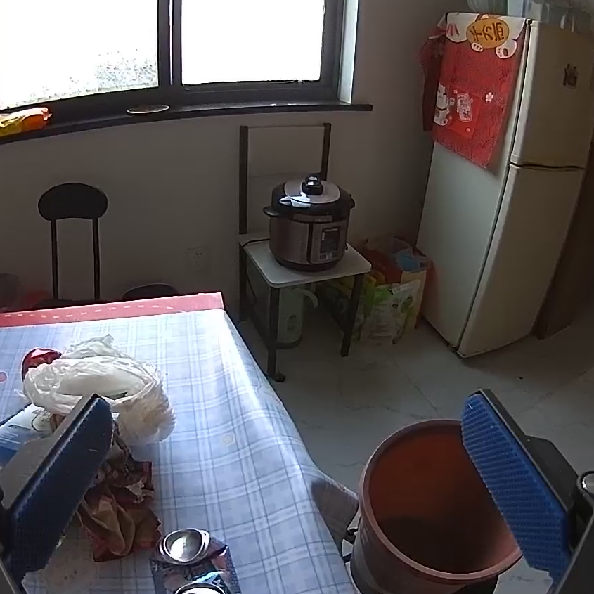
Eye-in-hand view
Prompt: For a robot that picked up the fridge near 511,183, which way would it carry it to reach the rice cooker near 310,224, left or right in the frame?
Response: Left

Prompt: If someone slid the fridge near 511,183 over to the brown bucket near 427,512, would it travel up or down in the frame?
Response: Down

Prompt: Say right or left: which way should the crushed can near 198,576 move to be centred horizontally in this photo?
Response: Right

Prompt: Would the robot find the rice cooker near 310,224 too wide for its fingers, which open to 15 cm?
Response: Yes

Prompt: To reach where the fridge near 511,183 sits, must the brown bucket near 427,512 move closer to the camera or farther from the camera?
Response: Farther

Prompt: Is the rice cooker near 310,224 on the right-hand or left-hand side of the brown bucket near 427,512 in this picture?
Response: Left

